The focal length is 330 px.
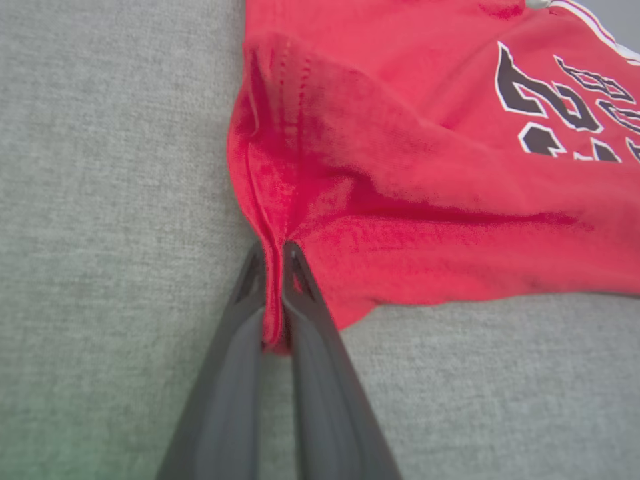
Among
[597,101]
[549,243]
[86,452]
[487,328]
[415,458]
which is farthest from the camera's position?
[597,101]

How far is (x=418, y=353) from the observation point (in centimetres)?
10.6

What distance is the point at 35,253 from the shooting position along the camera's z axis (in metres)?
0.076

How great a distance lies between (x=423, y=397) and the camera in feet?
0.336

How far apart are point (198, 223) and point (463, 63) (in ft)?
0.532

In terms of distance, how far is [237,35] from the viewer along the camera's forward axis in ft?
0.422

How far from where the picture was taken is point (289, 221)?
10.2 cm

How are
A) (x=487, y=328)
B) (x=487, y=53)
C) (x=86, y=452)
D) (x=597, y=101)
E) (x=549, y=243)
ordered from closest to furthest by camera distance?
(x=86, y=452) → (x=487, y=328) → (x=549, y=243) → (x=487, y=53) → (x=597, y=101)

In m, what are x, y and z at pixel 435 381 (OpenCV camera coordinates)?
(0.035, 0.043, 0.105)

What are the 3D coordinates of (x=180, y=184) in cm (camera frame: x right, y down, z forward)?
(-4.3, -1.7, 9.7)

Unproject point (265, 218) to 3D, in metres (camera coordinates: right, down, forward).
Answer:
(-0.016, -0.006, 0.095)

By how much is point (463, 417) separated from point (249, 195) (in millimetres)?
94

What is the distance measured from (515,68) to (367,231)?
0.525 feet

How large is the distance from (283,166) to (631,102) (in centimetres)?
27.4

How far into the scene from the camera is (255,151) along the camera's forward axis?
0.104m

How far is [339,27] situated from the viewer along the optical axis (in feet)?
0.504

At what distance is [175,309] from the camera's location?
8.5 cm

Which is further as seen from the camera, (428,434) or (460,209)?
(460,209)

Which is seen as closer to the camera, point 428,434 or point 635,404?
point 428,434

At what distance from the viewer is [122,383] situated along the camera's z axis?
75 millimetres

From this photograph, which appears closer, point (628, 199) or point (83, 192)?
point (83, 192)

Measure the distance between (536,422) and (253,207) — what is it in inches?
4.57

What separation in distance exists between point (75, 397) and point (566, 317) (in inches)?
6.46
